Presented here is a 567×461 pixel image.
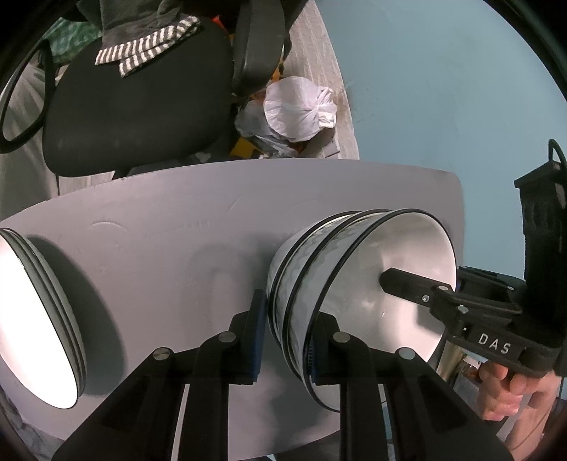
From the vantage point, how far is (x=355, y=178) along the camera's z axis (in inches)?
7.60

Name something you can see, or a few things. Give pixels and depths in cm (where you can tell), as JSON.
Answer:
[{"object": "striped cloth", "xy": [149, 57]}, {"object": "grey table", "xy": [170, 241], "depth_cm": 14.8}, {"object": "black office chair", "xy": [135, 106], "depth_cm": 29.0}, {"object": "tied white plastic bag", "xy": [301, 106], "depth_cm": 50.9}]

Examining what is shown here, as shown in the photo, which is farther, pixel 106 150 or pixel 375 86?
pixel 375 86

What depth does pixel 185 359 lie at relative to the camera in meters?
0.068

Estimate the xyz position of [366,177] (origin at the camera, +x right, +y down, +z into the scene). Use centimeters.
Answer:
(8.3, -6.1, 19.8)

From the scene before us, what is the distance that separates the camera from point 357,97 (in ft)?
1.507

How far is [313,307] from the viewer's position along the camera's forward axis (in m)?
0.078

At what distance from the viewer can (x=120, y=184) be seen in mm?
129

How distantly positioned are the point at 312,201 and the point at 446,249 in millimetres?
114

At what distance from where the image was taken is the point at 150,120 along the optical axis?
0.307 m

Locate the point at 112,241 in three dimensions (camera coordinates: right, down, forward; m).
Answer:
(-0.132, 0.002, 0.131)

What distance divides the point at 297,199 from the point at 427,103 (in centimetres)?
35.9

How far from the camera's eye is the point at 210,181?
153 mm

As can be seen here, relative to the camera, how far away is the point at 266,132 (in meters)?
0.585

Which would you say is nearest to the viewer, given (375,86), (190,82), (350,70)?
(190,82)

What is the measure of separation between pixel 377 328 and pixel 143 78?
0.553 metres

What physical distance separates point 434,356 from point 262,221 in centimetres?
40.5

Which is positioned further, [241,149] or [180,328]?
[241,149]
